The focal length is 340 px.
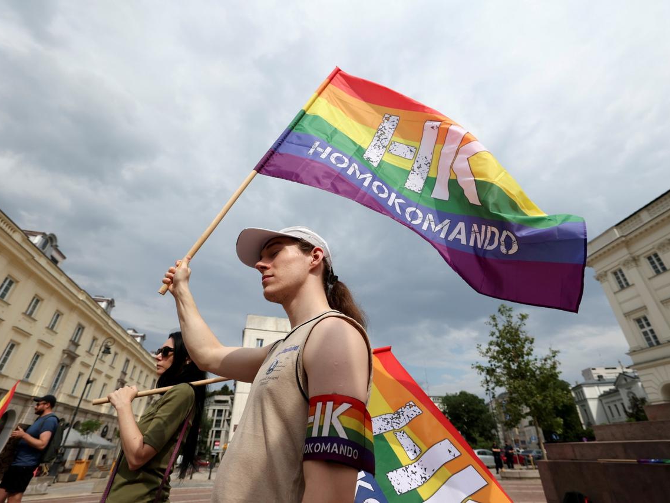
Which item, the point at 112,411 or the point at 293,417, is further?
the point at 112,411

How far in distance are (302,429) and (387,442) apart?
1695 mm

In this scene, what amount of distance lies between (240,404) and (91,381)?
13.2 meters

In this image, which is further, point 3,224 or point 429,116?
point 3,224

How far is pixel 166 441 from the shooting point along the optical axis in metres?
2.40

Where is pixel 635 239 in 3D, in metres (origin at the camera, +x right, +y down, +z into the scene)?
(22.45, -0.90, 24.19)

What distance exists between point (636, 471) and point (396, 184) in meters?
4.82

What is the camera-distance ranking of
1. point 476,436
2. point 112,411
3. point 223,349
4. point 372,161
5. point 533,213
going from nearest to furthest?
point 223,349
point 533,213
point 372,161
point 112,411
point 476,436

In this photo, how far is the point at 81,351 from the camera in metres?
27.6

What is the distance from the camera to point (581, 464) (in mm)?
5123

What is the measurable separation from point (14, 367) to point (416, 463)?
27411 millimetres

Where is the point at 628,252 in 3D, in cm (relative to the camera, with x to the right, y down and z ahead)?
(2221, 7, 2453)

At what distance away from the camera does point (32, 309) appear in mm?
22419

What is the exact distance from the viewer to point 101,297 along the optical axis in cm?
3499

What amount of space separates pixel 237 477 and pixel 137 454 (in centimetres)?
153

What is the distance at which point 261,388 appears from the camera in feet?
4.08

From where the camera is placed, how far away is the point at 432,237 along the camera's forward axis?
10.5ft

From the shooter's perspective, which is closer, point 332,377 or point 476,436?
point 332,377

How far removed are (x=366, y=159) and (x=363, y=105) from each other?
35.3 inches

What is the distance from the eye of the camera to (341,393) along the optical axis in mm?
995

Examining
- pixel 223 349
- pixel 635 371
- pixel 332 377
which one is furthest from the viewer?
pixel 635 371

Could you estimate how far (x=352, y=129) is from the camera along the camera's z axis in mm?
4028

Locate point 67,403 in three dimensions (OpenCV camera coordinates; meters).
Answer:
(-19.65, 11.15, 26.07)
